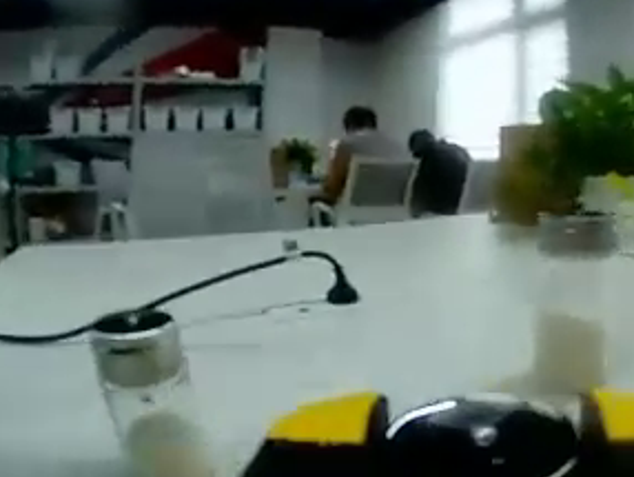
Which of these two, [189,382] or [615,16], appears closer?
[189,382]

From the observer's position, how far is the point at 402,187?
2.57 metres

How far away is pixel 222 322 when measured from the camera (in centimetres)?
48.0

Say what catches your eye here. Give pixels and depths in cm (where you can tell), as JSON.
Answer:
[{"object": "black cable", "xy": [211, 282]}, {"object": "potted plant", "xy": [619, 136], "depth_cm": 76.6}, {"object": "white table", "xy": [9, 442]}]

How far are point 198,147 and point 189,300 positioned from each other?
0.96 m

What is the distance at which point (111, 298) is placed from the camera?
560mm

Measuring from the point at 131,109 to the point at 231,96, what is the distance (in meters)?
1.15

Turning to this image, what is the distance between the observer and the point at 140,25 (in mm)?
4675

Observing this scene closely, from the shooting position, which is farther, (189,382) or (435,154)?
(435,154)

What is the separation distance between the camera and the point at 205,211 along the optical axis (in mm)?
1420

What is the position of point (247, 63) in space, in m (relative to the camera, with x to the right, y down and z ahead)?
(-0.875, -1.872, 4.915)

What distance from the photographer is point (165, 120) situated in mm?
4725

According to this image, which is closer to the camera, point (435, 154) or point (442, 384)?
point (442, 384)

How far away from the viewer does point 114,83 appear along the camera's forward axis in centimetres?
457.4

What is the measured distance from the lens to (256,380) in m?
0.34

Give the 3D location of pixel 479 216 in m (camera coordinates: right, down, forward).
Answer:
(0.473, -0.063, 1.291)

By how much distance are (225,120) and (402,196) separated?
2.97 meters

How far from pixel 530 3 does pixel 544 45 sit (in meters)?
0.41
